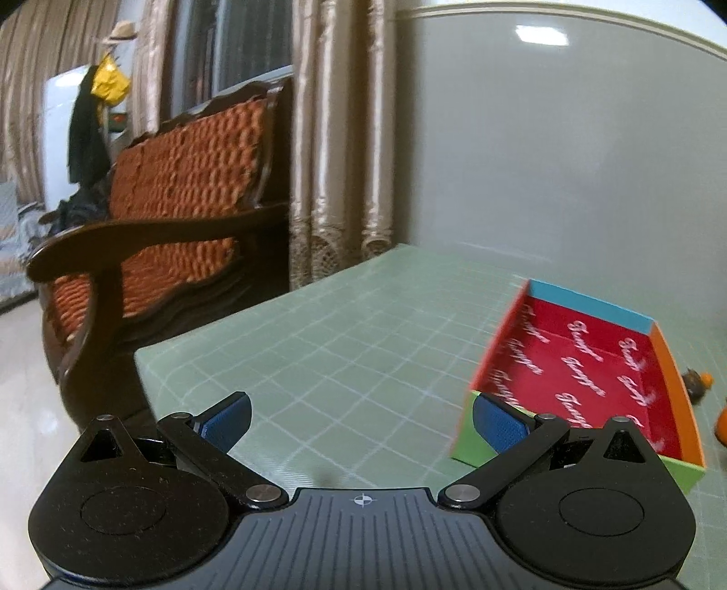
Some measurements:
how far is it point (x=548, y=292) to point (x=279, y=60)
[A] 49.5 inches
[B] 94.2 inches
[C] 341.4 inches
[D] 179.4 inches
[A]
how far is it point (x=266, y=401) to point (x=124, y=246)
[A] 64.3 inches
[B] 16.5 inches
[C] 8.3 inches
[D] 32.5 inches
[B]
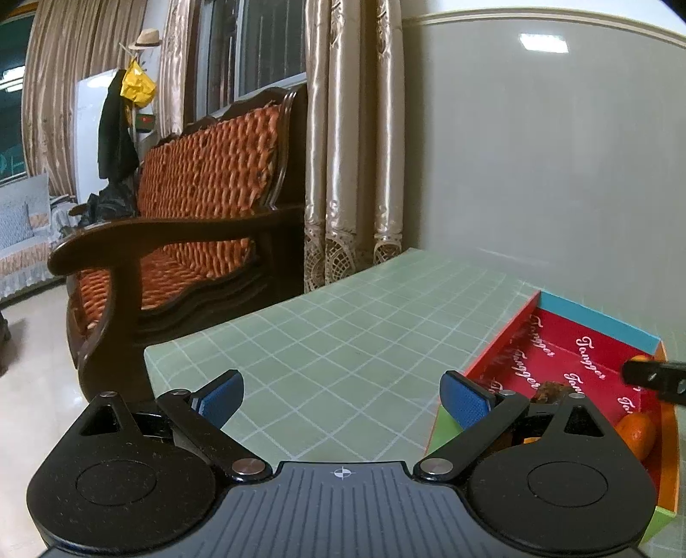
how far is it point (x=482, y=90) to point (x=437, y=144)
[A] 10.8 inches
[B] 19.2 inches
[C] 6.1 inches
[C]
how far is it point (x=607, y=214) to point (x=385, y=429)
[A] 20.6 inches
[B] 9.6 inches
[C] 4.5 inches
[D] 44.2 inches
[A]
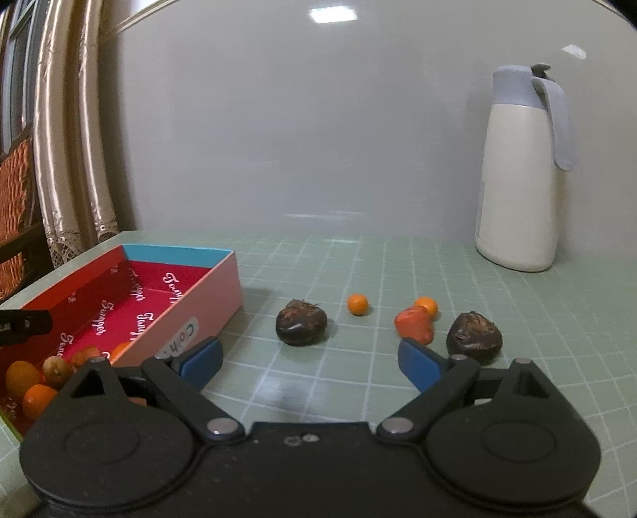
how far is it point (x=186, y=398) to point (x=288, y=22)
[A] 37.7 inches
[B] 21.5 inches
[B]
how far is it point (x=519, y=57) to point (x=411, y=303)
[A] 10.1 inches
[B] 48.4 inches
[C] 17.1 inches
[D] 28.7 inches
[C]
